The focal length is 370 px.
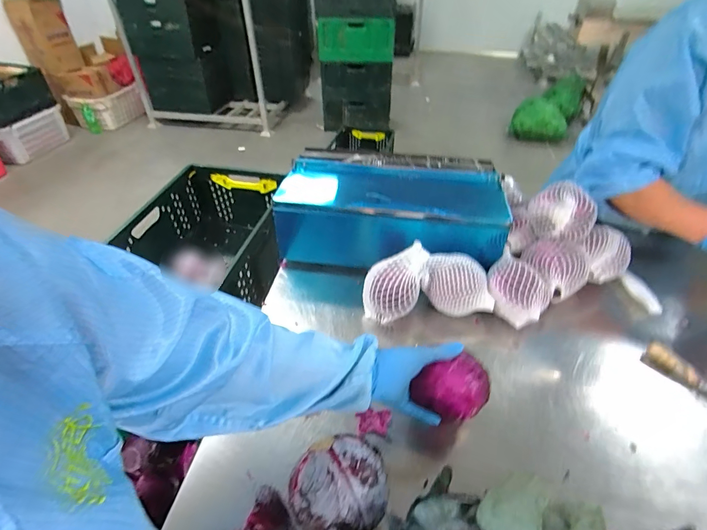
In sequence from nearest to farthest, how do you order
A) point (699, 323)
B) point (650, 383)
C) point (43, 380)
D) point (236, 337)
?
point (43, 380) < point (236, 337) < point (650, 383) < point (699, 323)

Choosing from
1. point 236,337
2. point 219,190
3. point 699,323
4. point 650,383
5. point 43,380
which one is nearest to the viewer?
point 43,380

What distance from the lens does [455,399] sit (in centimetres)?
53.1

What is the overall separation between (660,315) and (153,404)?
0.93m

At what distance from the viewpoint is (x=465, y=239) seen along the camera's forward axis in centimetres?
78.9

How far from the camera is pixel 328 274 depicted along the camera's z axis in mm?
876

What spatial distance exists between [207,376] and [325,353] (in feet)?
0.50

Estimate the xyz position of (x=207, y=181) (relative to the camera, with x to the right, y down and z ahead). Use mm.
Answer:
(-553, -315, 1408)

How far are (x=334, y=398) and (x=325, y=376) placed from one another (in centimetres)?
3.0

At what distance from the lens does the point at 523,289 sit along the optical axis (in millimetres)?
715

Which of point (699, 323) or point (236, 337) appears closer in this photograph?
point (236, 337)

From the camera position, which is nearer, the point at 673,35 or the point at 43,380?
the point at 43,380

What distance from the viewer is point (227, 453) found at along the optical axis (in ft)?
1.88

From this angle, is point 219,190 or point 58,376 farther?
point 219,190

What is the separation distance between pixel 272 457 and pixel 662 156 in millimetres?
875

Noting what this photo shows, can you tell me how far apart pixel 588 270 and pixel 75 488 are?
33.85 inches

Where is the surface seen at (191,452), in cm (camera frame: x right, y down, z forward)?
(-34.3, 39.6, 78.7)

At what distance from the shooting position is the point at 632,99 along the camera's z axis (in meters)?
0.74

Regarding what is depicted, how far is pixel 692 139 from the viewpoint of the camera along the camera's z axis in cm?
71.2

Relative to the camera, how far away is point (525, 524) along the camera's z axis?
384 millimetres

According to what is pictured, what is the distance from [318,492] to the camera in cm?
42.9

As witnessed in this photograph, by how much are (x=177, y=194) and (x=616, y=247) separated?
133.6 cm

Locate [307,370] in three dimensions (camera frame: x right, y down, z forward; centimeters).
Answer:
(-5.5, 12.6, 44.5)
